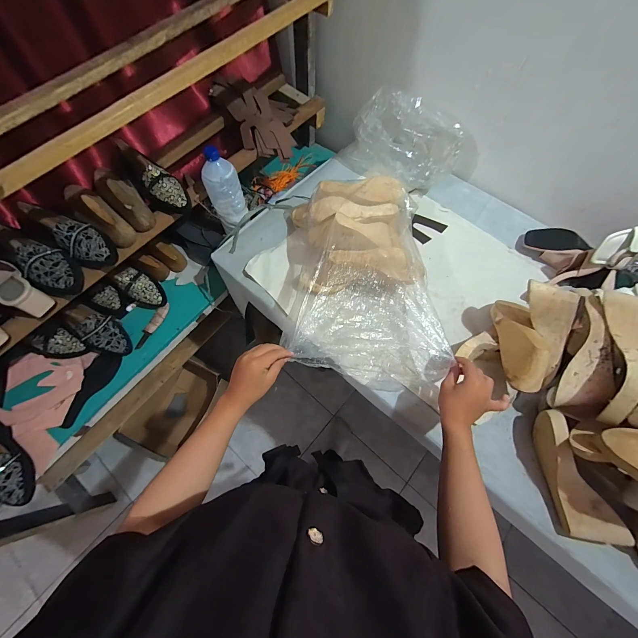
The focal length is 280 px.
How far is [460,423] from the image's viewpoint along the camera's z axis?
45.5 centimetres

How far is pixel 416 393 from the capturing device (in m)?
0.609

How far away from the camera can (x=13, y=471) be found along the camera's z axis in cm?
62.2

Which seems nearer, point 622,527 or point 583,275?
point 622,527

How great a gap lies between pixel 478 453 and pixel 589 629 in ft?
3.934

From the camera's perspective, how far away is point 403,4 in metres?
0.769

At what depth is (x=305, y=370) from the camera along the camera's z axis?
1.394 metres

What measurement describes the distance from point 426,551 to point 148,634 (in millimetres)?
225

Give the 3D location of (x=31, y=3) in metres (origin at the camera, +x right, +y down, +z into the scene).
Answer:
(-0.520, -0.572, 0.515)

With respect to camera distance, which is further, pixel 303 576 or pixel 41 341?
pixel 41 341

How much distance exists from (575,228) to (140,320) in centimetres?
119.9

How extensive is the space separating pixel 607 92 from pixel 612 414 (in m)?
0.686

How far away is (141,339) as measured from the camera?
2.577 feet

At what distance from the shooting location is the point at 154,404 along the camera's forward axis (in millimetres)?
1300

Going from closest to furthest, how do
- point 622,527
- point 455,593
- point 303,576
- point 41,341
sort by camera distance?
1. point 303,576
2. point 455,593
3. point 622,527
4. point 41,341

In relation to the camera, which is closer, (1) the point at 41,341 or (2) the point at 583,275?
(2) the point at 583,275

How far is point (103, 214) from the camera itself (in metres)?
0.624

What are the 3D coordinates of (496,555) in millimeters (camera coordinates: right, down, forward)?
(217, 290, 348)

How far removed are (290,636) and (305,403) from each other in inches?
47.54

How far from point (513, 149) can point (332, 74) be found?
1.971 feet

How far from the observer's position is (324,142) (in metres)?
1.107

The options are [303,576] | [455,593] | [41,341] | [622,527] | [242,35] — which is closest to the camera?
[303,576]

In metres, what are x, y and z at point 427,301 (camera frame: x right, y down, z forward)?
(0.226, -0.038, 0.594)
